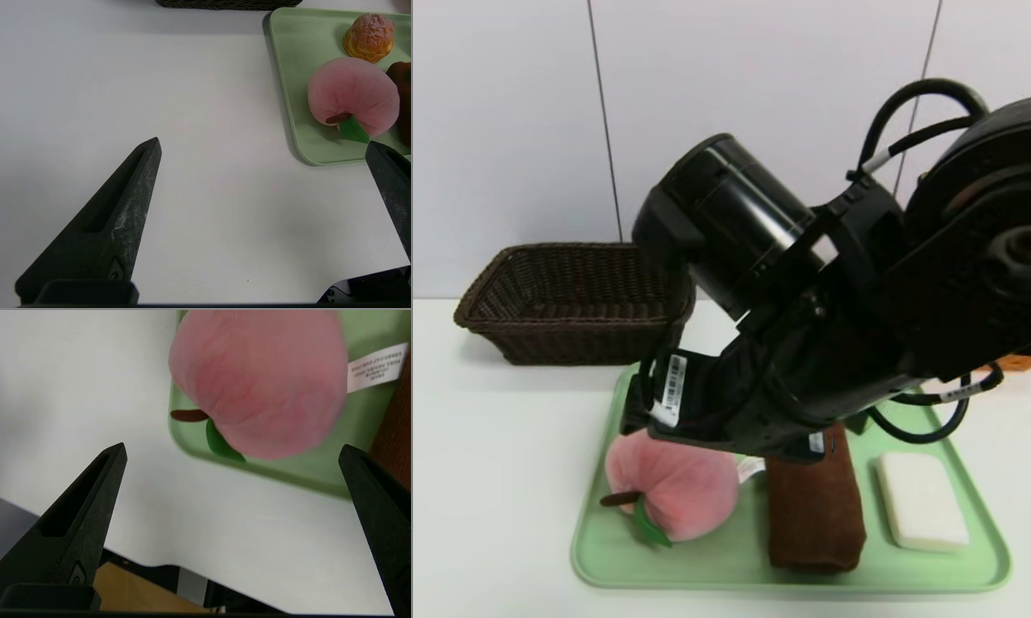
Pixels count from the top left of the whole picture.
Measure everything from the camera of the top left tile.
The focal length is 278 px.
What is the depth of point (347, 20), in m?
0.480
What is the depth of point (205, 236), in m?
0.318
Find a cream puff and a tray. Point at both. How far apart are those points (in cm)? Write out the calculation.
Cream puff: at (369, 38), depth ≈ 41.4 cm
Tray: at (306, 141), depth ≈ 38.3 cm
Offset in the image plane ≈ 18.9 cm
Depth offset = 41.4 − 38.3 = 3.1 cm
Distance = √(offset in the image plane² + depth offset²) = √(18.9² + 3.1²) = 19.2 cm
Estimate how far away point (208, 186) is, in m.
0.338
